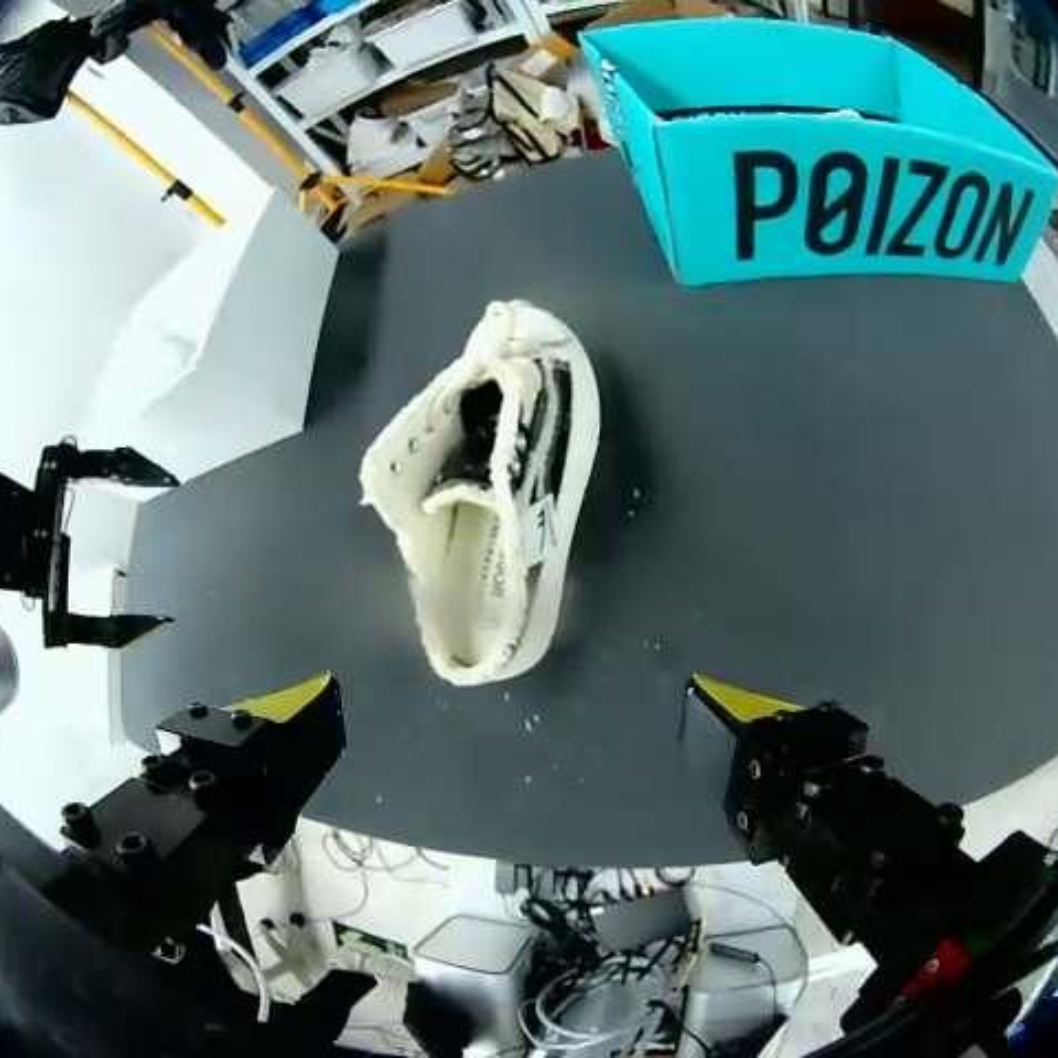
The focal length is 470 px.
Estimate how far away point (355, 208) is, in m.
1.79
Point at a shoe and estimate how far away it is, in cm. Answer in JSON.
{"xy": [488, 497], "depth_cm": 24.3}
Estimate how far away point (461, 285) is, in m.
0.41
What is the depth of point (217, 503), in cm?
45.4
